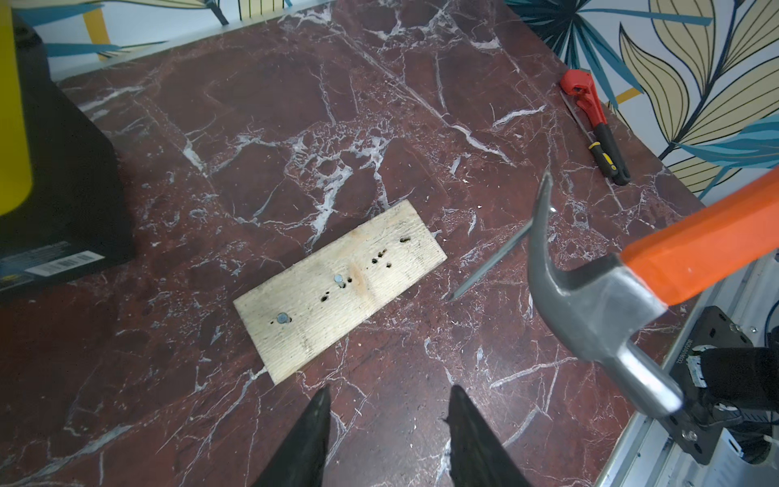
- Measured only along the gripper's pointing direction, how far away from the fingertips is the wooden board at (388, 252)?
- 0.191 m.
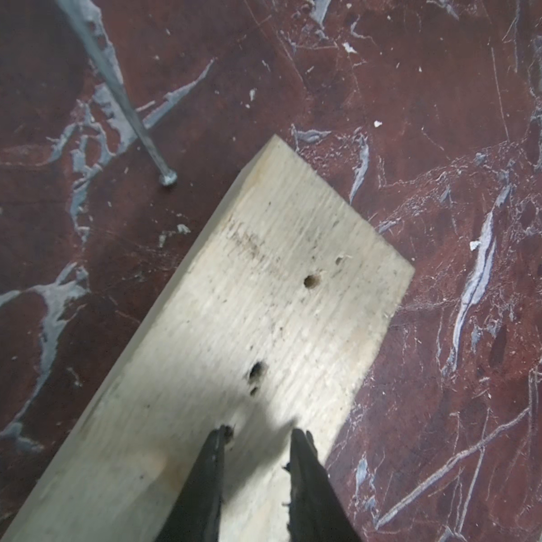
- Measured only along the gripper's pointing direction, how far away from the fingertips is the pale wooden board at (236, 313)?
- 0.022 m.
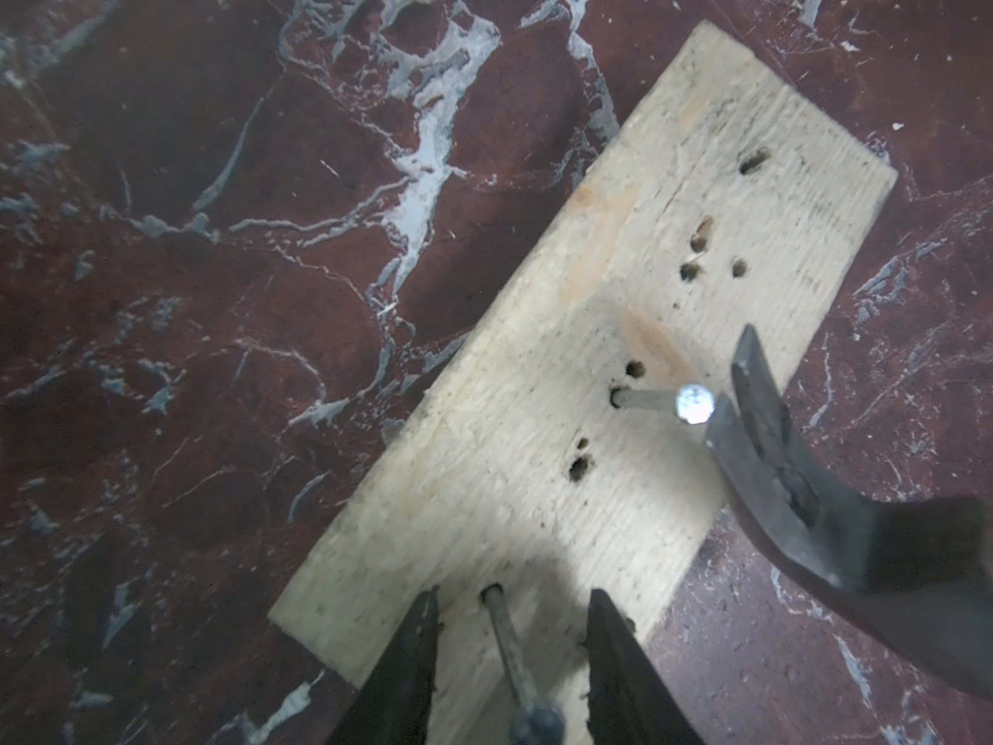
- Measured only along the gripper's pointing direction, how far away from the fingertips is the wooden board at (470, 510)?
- 0.015 m.
